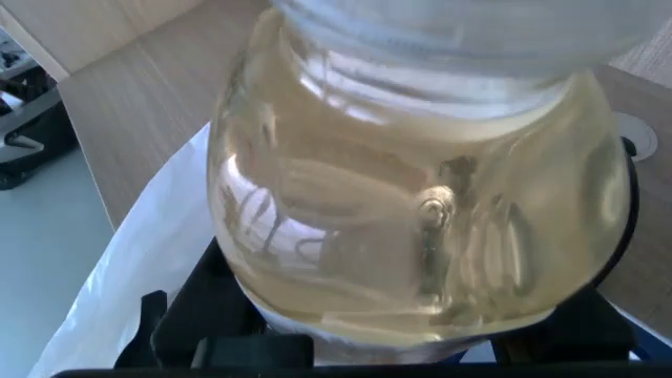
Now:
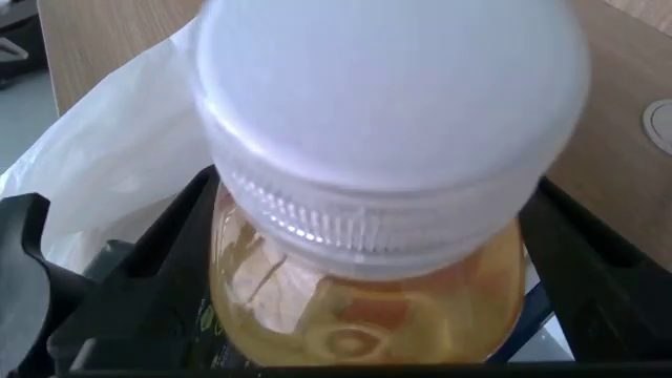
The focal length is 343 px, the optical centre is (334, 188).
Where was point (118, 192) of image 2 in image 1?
[167, 275]
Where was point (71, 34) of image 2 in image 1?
[102, 142]
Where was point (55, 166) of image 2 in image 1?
[121, 264]
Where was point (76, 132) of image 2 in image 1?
[133, 235]
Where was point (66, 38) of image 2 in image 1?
[98, 146]
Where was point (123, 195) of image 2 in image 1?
[171, 276]
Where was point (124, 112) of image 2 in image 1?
[165, 212]
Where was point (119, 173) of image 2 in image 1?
[166, 260]
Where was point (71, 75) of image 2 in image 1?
[108, 177]
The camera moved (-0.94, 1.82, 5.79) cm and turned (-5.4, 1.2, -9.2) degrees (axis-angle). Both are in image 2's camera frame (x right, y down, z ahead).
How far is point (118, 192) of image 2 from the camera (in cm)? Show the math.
Same point in image 1: (167, 275)
Lens distortion: small
Without the rotation = (167, 275) rotated by (5.4, -1.2, 9.2) degrees = (152, 214)
Disparity in x = 152 - 118 = 34 px
Pixels from centre = 152 - 334 = -182 px
Depth = (focal length · move right - pixels from centre · move ahead) / disparity = (343 · (-0.94) - (-182) · 5.79) / 34 = (-322.42 - (-1053.78)) / 34 = 731.36 / 34 = 21.5 cm
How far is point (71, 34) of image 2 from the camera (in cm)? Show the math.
Same point in image 1: (102, 142)
Lens distortion: small
Without the rotation = (102, 142) rotated by (5.4, -1.2, 9.2) degrees = (99, 69)
Disparity in y = 69 - 34 = 35 px
Pixels from centre = 69 - 188 = -119 px
Depth = (focal length · move down - pixels from centre · move ahead) / disparity = (343 · 1.82 - (-119) · 5.79) / 35 = (624.26 - (-689.01)) / 35 = 1313.27 / 35 = 37.5 cm
